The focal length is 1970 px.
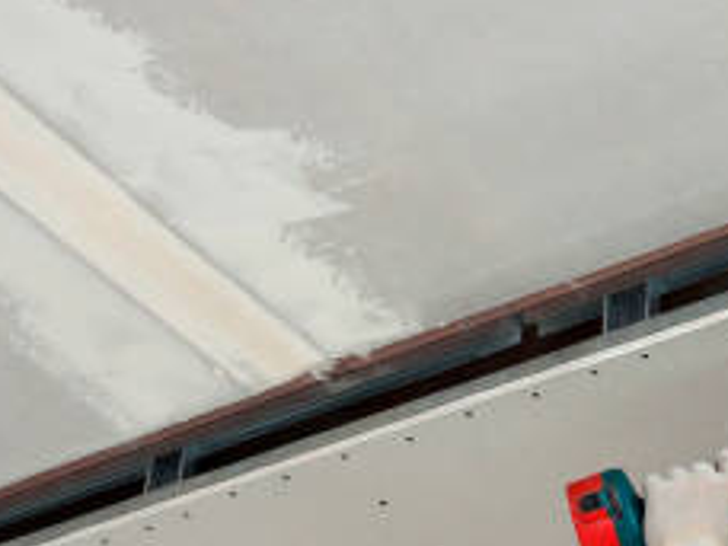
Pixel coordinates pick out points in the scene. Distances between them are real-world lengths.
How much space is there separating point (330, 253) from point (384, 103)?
274 mm

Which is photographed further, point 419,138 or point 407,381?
point 407,381

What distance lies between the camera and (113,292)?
2482 millimetres

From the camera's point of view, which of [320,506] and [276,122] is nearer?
[276,122]

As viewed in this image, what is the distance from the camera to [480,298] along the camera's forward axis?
7.98ft

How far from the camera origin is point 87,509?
9.92ft

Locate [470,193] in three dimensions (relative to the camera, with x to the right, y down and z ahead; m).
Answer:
(0.12, -0.09, 2.26)

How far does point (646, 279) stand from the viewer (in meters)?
2.40

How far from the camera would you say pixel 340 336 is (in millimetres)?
2513

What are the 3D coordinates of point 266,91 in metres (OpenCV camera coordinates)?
(-0.10, -0.19, 2.16)

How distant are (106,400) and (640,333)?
77 cm

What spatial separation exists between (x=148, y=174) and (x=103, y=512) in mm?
675

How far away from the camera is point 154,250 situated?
2.41m

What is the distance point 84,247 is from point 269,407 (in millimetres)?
404

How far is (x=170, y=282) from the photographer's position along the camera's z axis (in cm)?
245

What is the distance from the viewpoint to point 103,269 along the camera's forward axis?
2.45 meters

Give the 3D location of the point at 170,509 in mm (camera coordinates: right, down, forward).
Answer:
(-263, 323, 2717)

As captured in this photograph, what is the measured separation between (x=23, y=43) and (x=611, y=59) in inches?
24.5

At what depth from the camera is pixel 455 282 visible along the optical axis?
94.7 inches

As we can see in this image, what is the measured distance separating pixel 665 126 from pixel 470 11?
27 cm

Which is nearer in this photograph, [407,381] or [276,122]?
[276,122]
